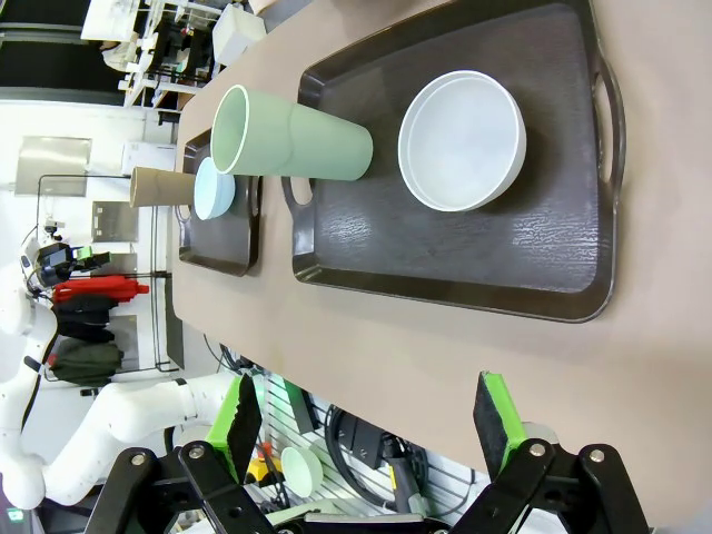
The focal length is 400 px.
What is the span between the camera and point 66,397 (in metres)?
3.170

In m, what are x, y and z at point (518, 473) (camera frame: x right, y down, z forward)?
(0.038, 0.048, 0.086)

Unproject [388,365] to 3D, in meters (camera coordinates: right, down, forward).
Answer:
(0.030, 0.099, 0.436)

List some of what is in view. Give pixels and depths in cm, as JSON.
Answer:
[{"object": "white bowl", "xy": [462, 139], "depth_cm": 33.4}, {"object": "green cup", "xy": [302, 139], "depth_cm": 36.2}]

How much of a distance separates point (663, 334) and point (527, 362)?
11.8 cm

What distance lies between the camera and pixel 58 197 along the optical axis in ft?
9.909

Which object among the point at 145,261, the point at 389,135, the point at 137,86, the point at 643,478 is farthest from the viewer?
the point at 145,261

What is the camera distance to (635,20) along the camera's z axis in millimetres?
217

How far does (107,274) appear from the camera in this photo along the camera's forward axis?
3499 millimetres

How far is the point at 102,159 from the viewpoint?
128.77 inches

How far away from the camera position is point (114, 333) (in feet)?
11.955

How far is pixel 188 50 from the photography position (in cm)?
243.8

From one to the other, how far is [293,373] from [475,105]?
1.454 feet

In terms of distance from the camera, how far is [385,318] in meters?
0.437

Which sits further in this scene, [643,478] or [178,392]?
[178,392]

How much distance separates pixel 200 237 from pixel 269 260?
31.5 centimetres

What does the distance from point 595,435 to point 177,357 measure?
4.382 m

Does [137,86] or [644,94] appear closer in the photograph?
[644,94]
